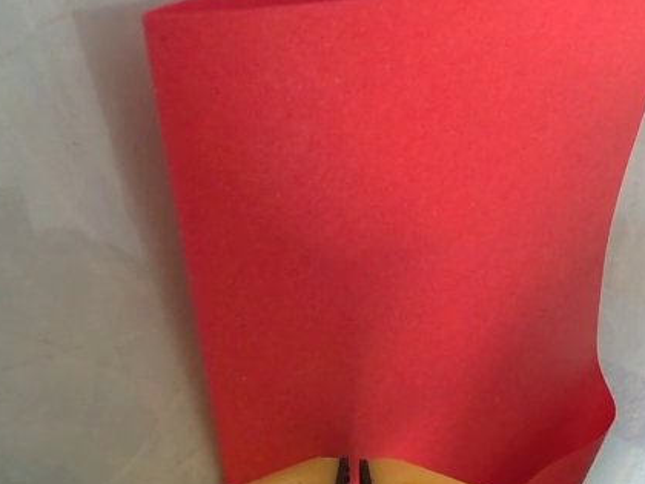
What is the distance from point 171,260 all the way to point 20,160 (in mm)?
18

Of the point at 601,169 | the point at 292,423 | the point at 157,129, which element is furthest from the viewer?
the point at 601,169

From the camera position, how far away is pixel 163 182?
0.06 m

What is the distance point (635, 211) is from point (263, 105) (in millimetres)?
107

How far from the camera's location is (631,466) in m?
0.19

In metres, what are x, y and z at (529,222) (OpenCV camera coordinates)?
(0.037, -0.003, 0.105)

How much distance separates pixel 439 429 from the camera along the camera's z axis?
108 millimetres

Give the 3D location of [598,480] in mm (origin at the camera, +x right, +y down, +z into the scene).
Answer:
(82, 71, 173)

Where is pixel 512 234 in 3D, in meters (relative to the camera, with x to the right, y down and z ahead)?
(0.033, -0.001, 0.103)

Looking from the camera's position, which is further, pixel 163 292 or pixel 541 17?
pixel 541 17

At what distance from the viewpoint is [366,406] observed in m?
0.09

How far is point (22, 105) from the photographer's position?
2.05 inches

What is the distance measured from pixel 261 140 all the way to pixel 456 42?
3.2cm

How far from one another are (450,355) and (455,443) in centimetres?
2.2

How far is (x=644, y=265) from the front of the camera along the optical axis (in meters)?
0.15

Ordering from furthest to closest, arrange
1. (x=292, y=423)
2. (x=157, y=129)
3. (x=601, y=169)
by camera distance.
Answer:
(x=601, y=169) > (x=292, y=423) > (x=157, y=129)

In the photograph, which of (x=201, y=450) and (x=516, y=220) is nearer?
(x=201, y=450)

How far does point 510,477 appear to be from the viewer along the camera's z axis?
13.3 centimetres

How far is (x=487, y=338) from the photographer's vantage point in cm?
10.9

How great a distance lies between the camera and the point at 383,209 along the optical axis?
0.08 m

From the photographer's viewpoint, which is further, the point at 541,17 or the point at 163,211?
the point at 541,17

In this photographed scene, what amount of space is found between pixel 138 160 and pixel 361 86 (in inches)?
1.07

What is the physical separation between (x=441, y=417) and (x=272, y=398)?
0.04 metres
